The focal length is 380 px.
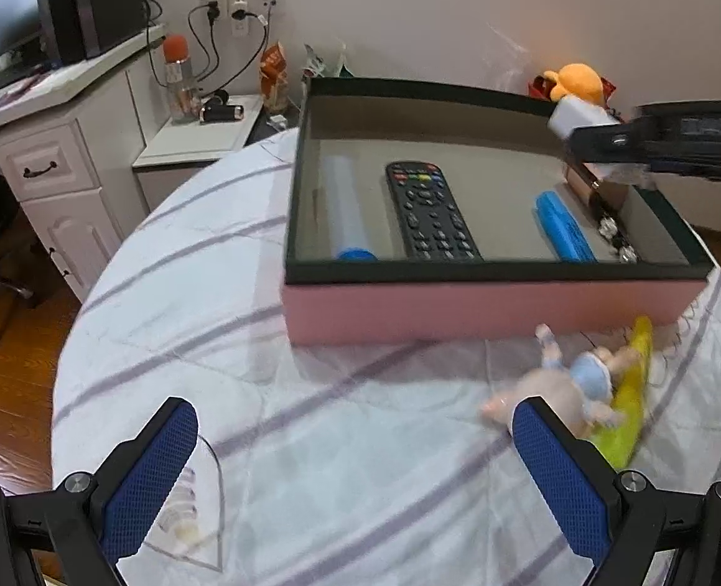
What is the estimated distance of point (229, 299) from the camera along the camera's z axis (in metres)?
0.208

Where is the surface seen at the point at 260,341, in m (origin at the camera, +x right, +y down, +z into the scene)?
(-0.052, 0.025, 0.193)

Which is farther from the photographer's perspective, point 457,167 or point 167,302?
point 457,167

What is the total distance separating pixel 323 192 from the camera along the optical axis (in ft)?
0.806

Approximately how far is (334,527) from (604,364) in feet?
0.499

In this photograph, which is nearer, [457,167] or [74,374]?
[74,374]

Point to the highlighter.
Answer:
(631, 397)

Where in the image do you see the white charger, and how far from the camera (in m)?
(576,117), 0.161 m

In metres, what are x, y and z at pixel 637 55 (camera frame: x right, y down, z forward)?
(0.964, -0.814, 0.869)

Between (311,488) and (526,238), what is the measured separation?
0.216 metres

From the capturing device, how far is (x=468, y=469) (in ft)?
0.514

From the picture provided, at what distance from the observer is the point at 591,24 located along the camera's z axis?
82.3 cm

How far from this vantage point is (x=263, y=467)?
15.2 cm

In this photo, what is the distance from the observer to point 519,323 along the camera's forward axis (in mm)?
196

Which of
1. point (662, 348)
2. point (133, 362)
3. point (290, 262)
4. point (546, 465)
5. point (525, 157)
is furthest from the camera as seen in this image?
point (525, 157)

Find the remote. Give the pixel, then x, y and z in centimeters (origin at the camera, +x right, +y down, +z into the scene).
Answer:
(426, 209), at (4.3, -5.4, 24.4)

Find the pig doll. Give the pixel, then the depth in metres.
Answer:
(566, 385), 0.152 metres

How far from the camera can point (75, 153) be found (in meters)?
0.599

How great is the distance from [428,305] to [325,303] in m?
0.048

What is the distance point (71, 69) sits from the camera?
1.834 ft

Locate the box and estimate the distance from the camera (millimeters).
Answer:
(485, 309), 184 millimeters

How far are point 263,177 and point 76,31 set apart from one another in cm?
81.8
